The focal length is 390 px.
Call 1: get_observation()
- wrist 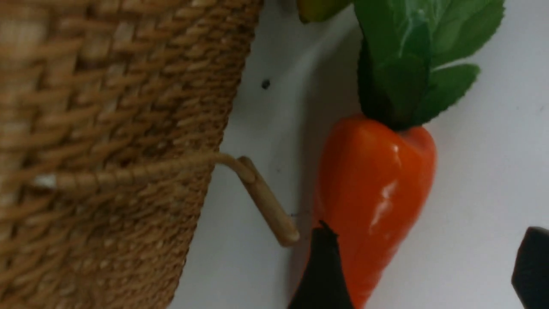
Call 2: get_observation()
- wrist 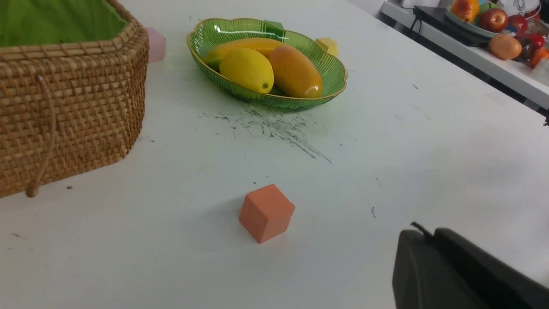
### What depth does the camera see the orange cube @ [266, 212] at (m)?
0.345 m

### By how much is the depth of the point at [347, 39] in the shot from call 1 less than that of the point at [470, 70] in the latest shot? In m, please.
0.975 m

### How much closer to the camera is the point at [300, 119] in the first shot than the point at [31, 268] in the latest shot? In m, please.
0.118 m

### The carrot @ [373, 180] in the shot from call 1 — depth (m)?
0.121 m

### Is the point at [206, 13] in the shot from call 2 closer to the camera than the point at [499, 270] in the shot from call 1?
no

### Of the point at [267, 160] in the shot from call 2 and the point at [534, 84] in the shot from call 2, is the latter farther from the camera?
yes

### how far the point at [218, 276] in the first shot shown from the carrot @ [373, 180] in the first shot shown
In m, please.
0.104 m

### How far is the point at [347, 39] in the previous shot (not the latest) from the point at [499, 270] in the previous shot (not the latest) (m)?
0.110 m

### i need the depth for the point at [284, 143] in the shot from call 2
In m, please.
0.499 m

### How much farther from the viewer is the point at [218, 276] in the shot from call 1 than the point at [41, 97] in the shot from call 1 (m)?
0.127 m

